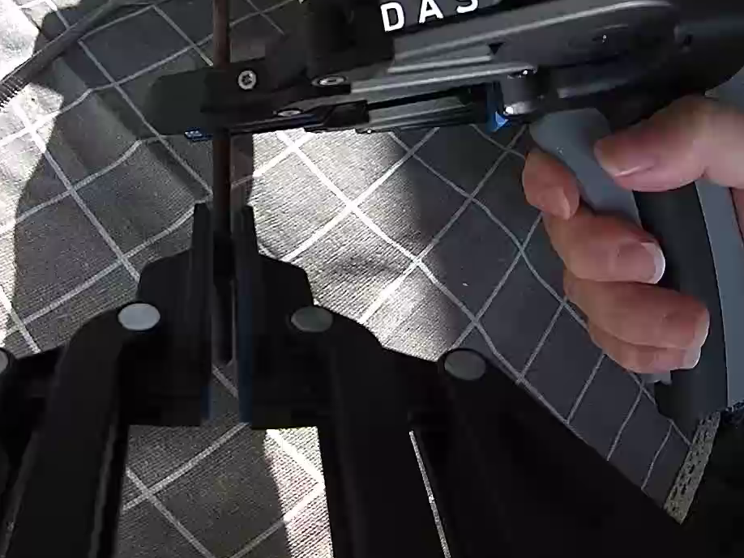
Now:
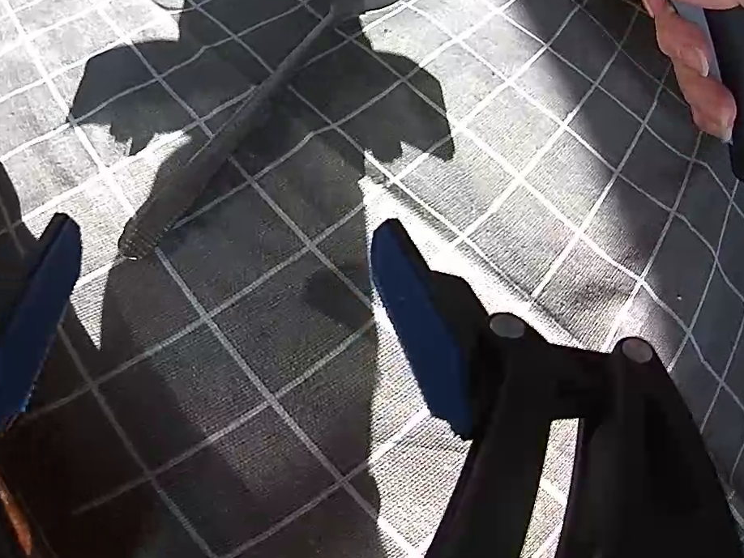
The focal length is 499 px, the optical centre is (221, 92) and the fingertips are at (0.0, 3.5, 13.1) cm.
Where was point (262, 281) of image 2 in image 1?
[24, 218]
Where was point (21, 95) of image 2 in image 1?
out of view
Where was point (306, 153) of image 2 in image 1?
[84, 107]
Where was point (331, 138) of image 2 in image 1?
[108, 96]
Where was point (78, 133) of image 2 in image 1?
out of view
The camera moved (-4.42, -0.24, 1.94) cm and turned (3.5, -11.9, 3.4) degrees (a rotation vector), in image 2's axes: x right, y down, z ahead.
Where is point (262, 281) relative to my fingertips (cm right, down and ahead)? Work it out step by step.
Match in image 1: (24, 218)
Lens distortion: too large to triangulate
Depth by eye: about 14.8 cm
Right of the camera: about 1.3 cm
Down from the camera: about 5.9 cm
Offset = (right, down, depth) - fingertips = (1.3, 5.9, 14.8) - (0.0, 3.5, 13.1) = (1.3, 2.4, 1.7) cm
Is that point where the fingertips would close? no
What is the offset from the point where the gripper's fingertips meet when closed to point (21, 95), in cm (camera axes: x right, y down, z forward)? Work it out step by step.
Match in image 1: out of view, so can't triangulate
Depth by eye: about 21.2 cm
Right of the camera: about -9.0 cm
Down from the camera: about 0.1 cm
Offset = (right, down, depth) - fingertips = (-9.0, 0.1, 21.2) - (0.0, 3.5, 13.1) = (-9.0, -3.4, 8.1) cm
Is that point where the fingertips would close? no
